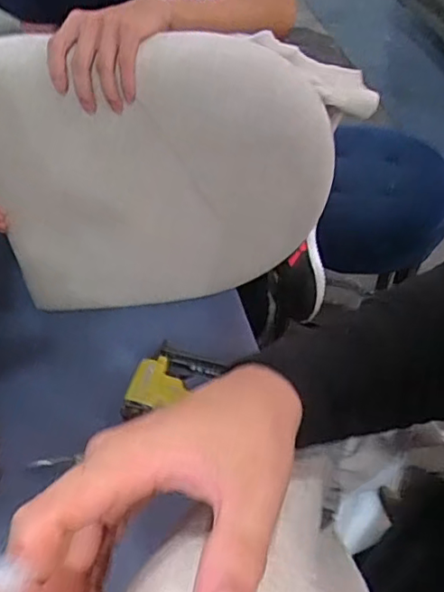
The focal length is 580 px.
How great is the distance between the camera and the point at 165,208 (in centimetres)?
77.0

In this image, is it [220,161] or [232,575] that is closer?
[232,575]

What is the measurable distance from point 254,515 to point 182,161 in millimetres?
539

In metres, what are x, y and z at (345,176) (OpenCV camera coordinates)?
(0.278, -0.270, 1.329)

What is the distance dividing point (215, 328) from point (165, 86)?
42.3 cm

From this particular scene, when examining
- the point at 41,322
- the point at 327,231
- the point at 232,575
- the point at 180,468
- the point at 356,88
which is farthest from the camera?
the point at 327,231

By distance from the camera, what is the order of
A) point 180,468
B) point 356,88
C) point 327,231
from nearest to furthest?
point 180,468
point 356,88
point 327,231

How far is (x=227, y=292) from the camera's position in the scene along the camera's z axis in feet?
3.135

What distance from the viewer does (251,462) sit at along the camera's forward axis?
0.242 m

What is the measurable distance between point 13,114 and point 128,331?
40.1 cm

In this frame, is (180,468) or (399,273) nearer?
(180,468)

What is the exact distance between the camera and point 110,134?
66.0 cm

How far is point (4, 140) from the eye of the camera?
2.188 ft

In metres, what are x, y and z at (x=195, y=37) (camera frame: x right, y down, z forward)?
(-0.029, -0.284, 0.639)

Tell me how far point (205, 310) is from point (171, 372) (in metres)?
0.133

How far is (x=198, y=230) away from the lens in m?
0.812

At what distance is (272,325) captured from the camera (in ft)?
3.866

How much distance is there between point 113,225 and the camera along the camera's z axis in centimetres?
78.5

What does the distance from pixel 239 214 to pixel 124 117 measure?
21.8 cm

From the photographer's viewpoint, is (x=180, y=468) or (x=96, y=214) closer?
(x=180, y=468)

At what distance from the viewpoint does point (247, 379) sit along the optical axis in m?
0.299

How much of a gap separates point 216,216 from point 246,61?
0.677 feet

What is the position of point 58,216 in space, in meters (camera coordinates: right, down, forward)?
(-0.217, -0.106, 0.765)
